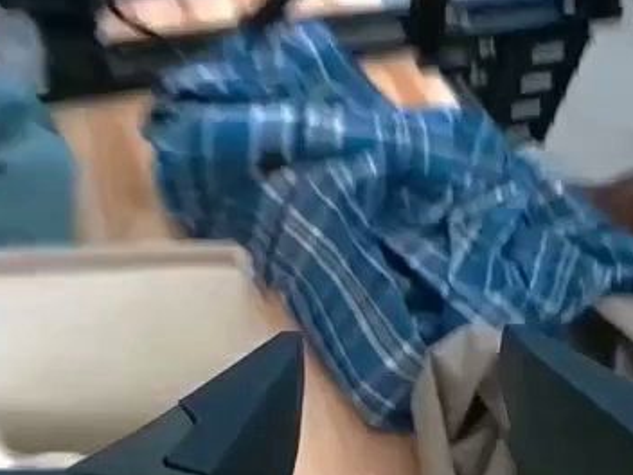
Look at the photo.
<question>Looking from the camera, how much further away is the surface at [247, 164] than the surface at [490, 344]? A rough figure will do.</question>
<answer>7 centimeters</answer>
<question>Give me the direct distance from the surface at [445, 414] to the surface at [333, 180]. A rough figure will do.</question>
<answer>15 centimeters</answer>
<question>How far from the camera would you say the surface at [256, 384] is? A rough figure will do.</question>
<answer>8 centimeters</answer>
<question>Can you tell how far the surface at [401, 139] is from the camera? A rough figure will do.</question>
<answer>38 centimeters</answer>
